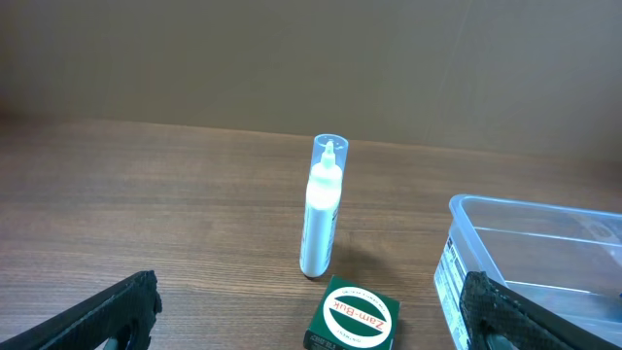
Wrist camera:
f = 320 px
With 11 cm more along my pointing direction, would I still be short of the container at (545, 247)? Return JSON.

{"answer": true}

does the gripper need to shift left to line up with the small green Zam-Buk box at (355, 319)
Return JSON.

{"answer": false}

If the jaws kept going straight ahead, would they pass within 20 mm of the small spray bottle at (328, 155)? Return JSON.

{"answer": false}

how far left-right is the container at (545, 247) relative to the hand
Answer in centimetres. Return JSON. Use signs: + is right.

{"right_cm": 23.4}

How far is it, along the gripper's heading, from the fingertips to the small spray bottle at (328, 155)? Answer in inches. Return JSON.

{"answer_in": 7.1}

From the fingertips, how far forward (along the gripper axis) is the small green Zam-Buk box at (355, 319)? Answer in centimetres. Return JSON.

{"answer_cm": 10.7}

